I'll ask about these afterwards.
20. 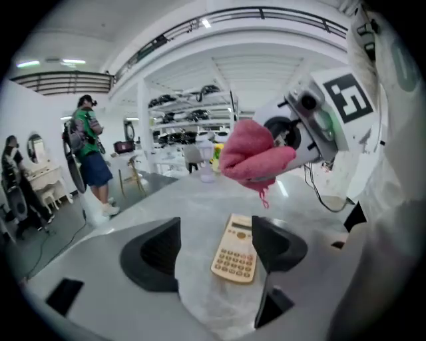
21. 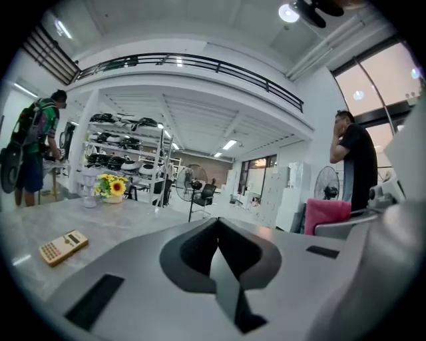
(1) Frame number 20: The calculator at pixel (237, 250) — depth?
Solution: approx. 15.5 cm
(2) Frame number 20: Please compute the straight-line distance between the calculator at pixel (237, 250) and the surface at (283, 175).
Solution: approx. 53.1 cm
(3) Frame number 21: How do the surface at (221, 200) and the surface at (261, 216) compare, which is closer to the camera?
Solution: the surface at (261, 216)
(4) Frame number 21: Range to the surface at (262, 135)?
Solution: approx. 320.1 cm
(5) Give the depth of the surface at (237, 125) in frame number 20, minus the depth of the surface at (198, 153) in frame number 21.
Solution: -446.3 cm
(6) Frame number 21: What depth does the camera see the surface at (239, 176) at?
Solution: approx. 469.9 cm
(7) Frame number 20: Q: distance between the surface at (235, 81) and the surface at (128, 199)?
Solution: approx. 392.6 cm
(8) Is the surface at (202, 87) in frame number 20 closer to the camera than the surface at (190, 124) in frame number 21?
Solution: yep
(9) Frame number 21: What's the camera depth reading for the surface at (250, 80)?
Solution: approx. 189.5 cm
